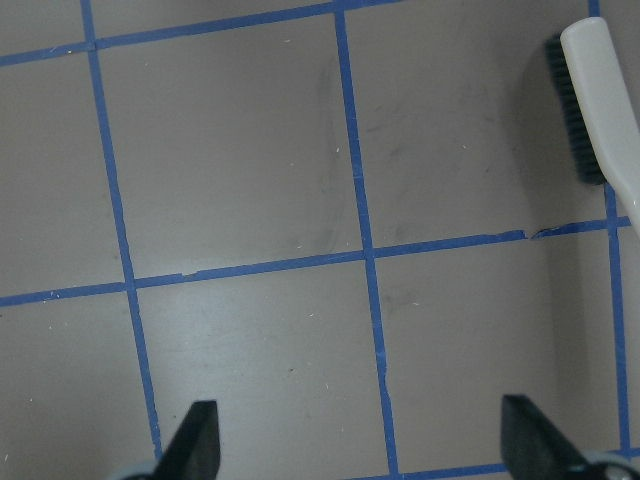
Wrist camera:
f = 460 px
[request] Do you know how far the fingertips are from the smooth cream-white plastic handle (meters)? Roughly is fine. Format: JSON
[reply] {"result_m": 0.38}
